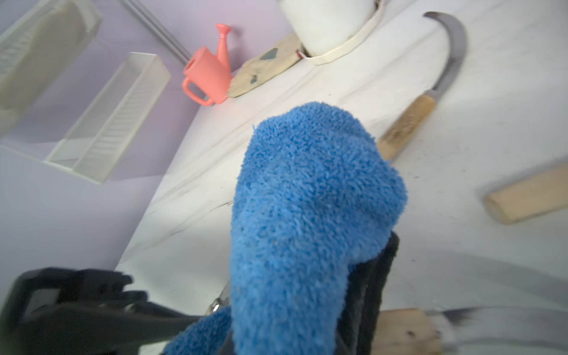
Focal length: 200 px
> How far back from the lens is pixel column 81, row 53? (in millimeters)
Around 515 mm.
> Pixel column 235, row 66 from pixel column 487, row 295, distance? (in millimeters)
Around 771 mm.
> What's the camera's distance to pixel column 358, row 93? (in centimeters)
Around 29.4 cm.
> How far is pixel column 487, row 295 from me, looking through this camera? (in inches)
Around 5.4 in.
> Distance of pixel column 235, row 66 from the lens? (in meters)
Around 0.702 m.
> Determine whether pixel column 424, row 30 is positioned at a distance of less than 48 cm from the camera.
Yes.
